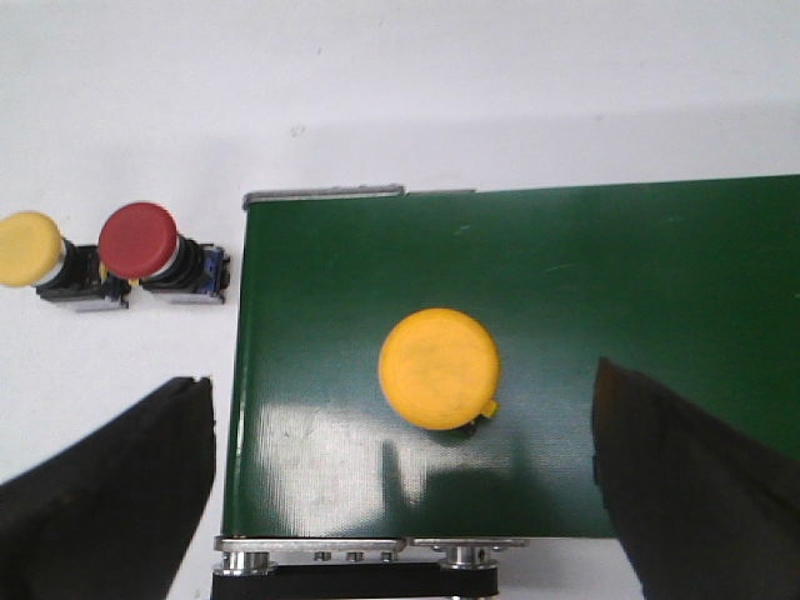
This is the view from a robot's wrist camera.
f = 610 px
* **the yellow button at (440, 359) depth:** 0.211 m
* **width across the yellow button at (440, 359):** 0.042 m
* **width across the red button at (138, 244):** 0.037 m
